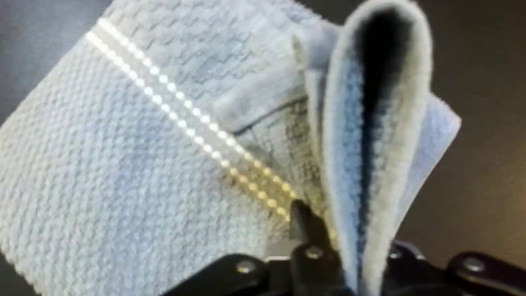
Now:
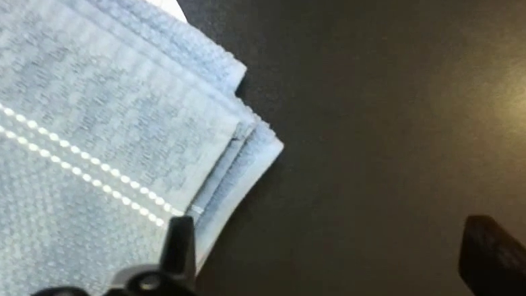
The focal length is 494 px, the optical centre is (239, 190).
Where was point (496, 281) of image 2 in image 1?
on the gripper
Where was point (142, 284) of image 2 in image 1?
on the gripper
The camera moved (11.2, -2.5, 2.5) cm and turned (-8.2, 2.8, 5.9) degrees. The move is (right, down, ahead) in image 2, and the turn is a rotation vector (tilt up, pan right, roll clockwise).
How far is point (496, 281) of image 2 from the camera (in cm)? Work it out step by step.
Match in image 1: it moves with the camera, so can't triangulate
Depth ≈ 13.9 cm
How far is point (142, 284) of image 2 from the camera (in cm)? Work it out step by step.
Match in image 1: it moves with the camera, so can't triangulate
Depth ≈ 11.5 cm
